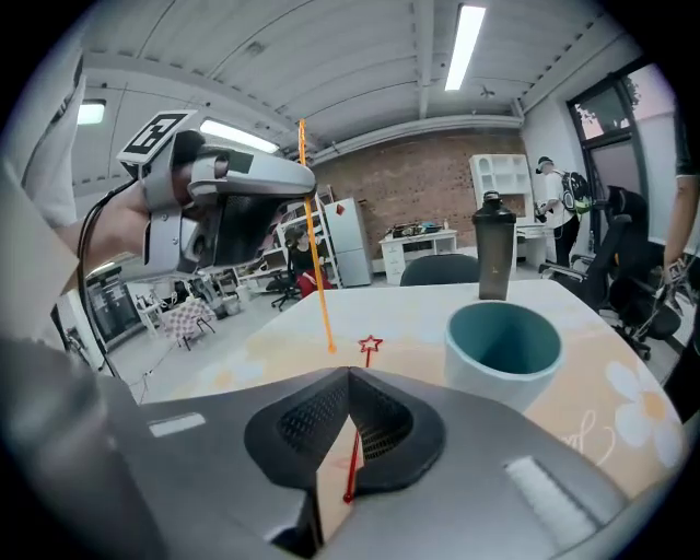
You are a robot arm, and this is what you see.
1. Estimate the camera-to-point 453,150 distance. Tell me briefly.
Maybe 211 cm.
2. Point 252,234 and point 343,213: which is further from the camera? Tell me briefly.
Point 343,213 is farther.
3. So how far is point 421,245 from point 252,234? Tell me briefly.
The distance is about 304 cm.
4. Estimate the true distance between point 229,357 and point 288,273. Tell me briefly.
It's about 251 cm.
